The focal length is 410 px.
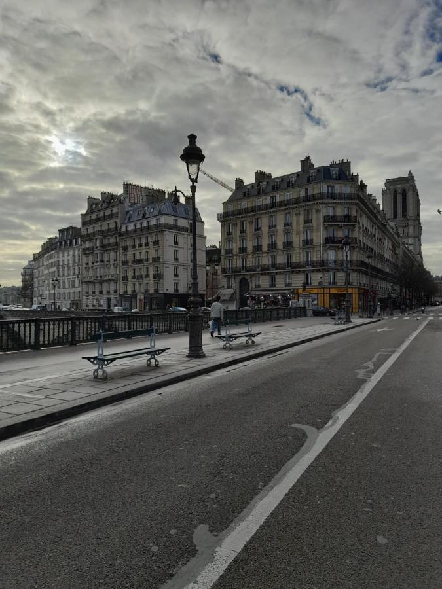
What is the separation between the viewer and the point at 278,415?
5.66 meters

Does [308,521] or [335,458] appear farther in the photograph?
[335,458]

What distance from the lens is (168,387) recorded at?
7820 mm

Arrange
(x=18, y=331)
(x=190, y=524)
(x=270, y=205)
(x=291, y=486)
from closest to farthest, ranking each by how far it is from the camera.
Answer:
(x=190, y=524) < (x=291, y=486) < (x=18, y=331) < (x=270, y=205)

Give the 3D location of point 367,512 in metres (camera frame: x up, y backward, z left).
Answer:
(-1.65, -3.09, -1.11)

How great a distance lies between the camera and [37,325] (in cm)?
1300

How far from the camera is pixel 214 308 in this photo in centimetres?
1759

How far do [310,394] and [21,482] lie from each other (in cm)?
465

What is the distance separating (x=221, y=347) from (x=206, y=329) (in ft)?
29.0

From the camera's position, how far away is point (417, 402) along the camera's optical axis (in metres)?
6.38

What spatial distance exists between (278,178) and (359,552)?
60.4 meters

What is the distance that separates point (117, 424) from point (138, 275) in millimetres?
62934

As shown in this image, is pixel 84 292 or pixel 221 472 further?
pixel 84 292

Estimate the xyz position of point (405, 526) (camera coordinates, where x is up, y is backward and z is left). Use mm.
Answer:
(-1642, -2877, -1301)

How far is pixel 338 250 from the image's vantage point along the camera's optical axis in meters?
53.1

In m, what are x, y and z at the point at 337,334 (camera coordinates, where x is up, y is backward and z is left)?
(-2.05, -21.02, -6.02)

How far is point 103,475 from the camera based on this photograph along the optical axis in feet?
12.5

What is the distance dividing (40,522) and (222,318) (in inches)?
645

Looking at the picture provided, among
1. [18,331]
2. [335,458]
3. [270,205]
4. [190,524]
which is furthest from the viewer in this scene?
[270,205]

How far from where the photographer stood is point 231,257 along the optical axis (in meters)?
62.8

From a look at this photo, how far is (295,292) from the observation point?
5522 cm

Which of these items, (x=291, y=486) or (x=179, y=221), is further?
(x=179, y=221)

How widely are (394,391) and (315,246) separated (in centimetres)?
4827
